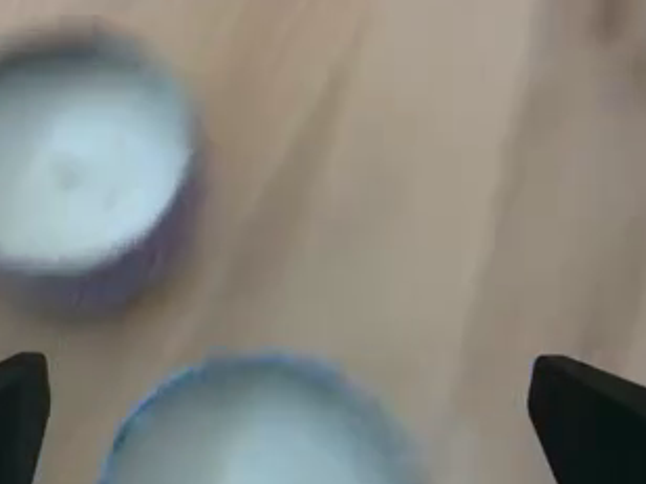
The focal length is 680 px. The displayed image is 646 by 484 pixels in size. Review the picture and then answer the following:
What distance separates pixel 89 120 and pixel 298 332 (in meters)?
0.09

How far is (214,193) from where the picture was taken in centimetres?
21.9

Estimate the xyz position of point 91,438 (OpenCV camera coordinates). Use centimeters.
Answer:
(-6.6, 5.6, 18.4)

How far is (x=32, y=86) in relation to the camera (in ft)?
0.52

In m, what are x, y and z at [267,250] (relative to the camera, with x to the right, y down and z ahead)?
(-0.018, 0.003, 0.214)

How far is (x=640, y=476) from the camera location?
8.7cm

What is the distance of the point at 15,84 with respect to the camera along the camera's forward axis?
0.517 ft

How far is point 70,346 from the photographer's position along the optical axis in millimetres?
193

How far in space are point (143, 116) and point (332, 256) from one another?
0.261ft

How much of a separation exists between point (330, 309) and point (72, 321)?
0.256 ft

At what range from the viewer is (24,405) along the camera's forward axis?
3.54 inches

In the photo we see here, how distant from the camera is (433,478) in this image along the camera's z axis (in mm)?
201

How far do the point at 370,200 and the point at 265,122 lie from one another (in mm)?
44

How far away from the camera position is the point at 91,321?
19.6 centimetres

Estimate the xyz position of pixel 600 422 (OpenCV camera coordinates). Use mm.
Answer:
(36, 24, 94)

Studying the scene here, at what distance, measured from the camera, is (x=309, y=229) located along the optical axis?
21.8 cm
